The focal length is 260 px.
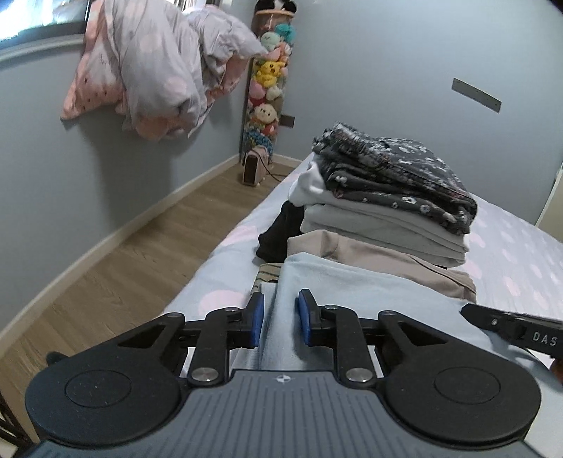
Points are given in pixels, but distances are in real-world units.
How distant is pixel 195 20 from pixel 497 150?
2.097 m

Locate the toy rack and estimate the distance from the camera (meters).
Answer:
(266, 88), 1.608 meters

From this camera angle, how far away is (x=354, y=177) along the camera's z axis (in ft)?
1.040

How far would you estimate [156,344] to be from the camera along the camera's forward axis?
70 mm

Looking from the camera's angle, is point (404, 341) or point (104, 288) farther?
point (104, 288)

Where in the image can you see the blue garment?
[369,292]

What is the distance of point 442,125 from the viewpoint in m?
1.478

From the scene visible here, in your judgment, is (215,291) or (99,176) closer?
(215,291)

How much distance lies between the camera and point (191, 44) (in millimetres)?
768

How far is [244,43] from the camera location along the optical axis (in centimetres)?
104.2

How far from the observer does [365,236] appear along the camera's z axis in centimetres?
34.1

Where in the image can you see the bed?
(521, 254)

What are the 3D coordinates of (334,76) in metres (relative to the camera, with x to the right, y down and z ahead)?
(0.367, -1.119, 1.579)

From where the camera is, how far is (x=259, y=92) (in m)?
1.627

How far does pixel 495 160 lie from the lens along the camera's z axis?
1.402 metres

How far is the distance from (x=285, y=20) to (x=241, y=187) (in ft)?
4.017

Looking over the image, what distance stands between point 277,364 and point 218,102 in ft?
5.421

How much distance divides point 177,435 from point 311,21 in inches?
82.09

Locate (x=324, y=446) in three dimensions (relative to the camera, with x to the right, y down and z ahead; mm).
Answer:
(8, 41, 37)

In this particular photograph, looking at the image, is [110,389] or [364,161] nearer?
[110,389]
